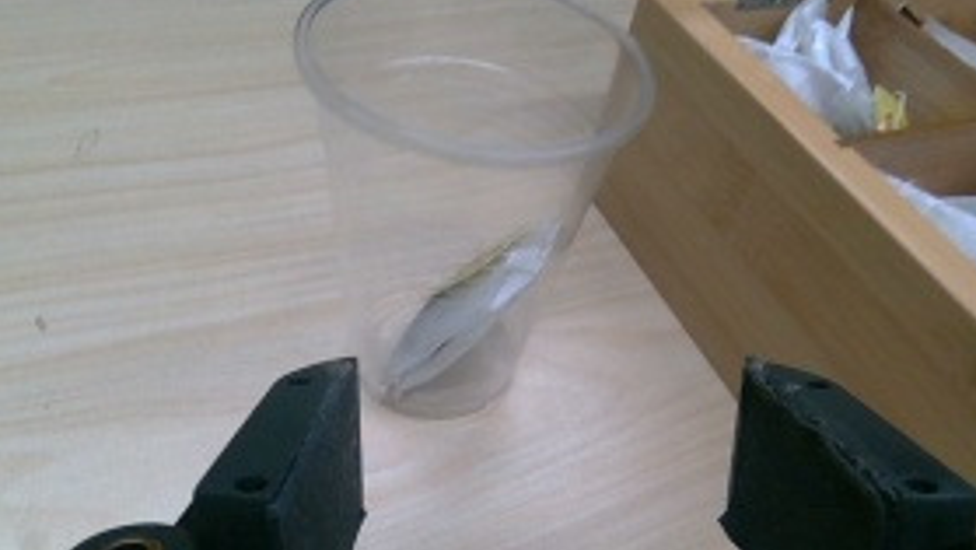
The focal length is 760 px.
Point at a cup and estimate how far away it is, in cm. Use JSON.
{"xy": [484, 89], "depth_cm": 18.7}
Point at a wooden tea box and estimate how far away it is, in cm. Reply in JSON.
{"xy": [809, 275], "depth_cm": 19.1}
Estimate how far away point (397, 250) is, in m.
0.157
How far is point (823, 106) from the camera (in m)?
0.203
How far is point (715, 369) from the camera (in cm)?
23.5
